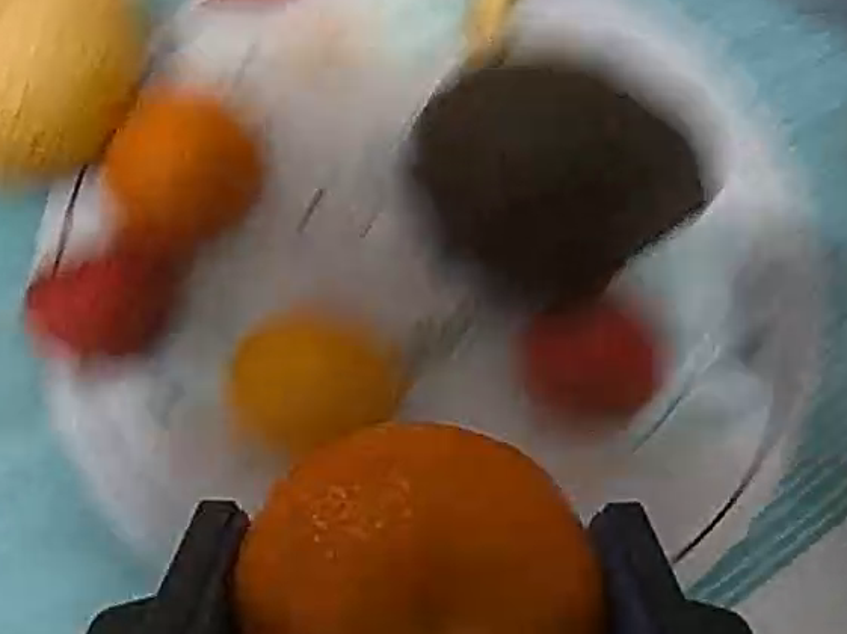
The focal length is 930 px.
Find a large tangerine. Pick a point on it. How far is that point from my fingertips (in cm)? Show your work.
Where the fingertips would meet: at (403, 536), depth ≈ 13.1 cm
Large tangerine: at (420, 601), depth ≈ 9.6 cm
Ahead = object depth - fingertip depth = 9.6 - 13.1 = -3.5 cm
Right of the fingertips ≈ 0.2 cm
Down from the fingertips ≈ -0.2 cm
Straight-line distance = √(ahead² + right² + down²) = √((-3.5)² + 0.2² + (-0.2)²) = 3.5 cm
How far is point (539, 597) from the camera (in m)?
0.10
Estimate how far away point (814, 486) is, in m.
0.22
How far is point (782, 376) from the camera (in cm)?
22.8
